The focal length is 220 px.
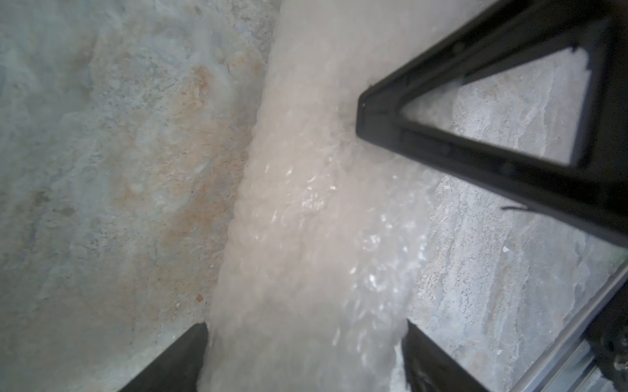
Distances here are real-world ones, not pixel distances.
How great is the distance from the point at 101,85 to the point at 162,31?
0.041m

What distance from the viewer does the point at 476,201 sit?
0.594 feet

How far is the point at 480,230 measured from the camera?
182 mm

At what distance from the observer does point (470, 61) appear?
0.066 m

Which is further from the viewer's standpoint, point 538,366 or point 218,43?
point 538,366

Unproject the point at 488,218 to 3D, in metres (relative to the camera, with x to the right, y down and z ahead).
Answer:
(0.152, 0.014, 0.184)

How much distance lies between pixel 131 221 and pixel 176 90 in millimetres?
70

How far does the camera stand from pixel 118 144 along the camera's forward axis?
11.2cm

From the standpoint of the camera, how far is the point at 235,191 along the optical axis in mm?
130

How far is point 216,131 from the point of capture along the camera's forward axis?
12.7cm

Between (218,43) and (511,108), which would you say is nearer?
(218,43)

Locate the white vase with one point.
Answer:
[306,204]

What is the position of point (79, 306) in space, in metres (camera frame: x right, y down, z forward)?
(-0.113, 0.049, 0.108)

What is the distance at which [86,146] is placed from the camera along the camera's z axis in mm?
109

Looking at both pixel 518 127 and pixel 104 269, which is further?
pixel 518 127

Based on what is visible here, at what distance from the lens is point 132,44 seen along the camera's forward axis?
0.374ft

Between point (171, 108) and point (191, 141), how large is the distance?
19mm

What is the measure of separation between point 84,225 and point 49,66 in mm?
73
